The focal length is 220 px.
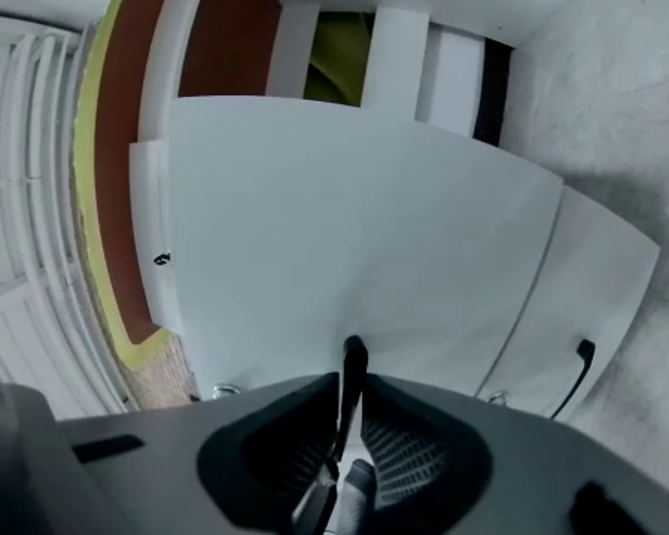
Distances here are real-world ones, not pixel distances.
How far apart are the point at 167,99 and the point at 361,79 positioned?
548mm

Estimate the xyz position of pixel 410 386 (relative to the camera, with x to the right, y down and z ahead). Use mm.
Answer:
(33, 53, 89)

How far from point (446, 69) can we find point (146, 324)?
99.7 centimetres

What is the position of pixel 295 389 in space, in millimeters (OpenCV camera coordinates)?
(-17, 52, 89)

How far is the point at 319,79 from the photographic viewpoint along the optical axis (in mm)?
574

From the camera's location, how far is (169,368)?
4.604 feet

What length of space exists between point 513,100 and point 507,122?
70 mm

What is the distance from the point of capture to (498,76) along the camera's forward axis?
1.509 feet

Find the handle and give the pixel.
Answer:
[353, 365]

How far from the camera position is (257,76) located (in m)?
0.500

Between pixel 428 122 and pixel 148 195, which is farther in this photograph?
pixel 428 122

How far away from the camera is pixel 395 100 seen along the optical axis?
50.7 centimetres

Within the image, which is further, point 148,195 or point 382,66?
point 382,66

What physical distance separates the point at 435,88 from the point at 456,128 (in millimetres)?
138

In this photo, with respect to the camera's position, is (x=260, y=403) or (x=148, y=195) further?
(x=148, y=195)

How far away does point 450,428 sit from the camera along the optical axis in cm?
5.5

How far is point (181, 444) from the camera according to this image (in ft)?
0.145

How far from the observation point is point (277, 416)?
6.8 centimetres
